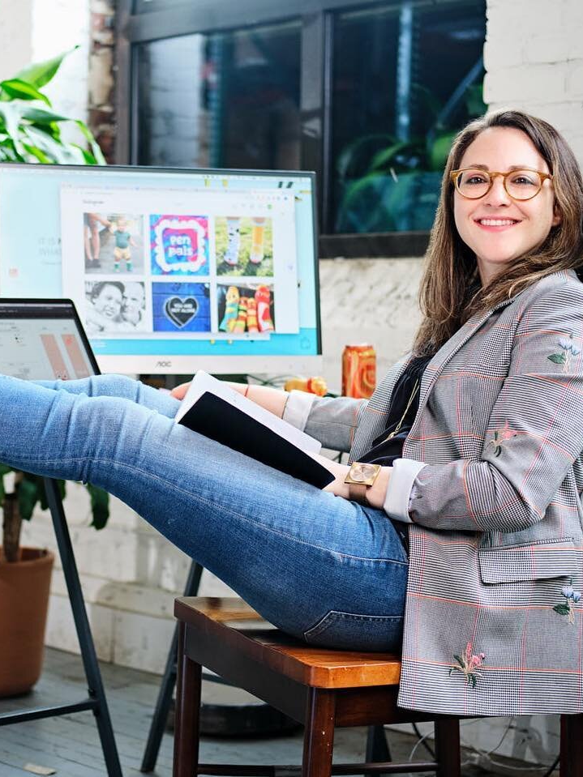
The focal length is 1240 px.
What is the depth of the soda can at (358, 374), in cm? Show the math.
Opposite edges: (358, 344), (358, 398)
True span ≈ 9.9 cm
Span in the image = 398 − 344 = 54 px
Depth = focal length × true span / span in the image = 1240 × 9.9 / 54 = 227.3 cm
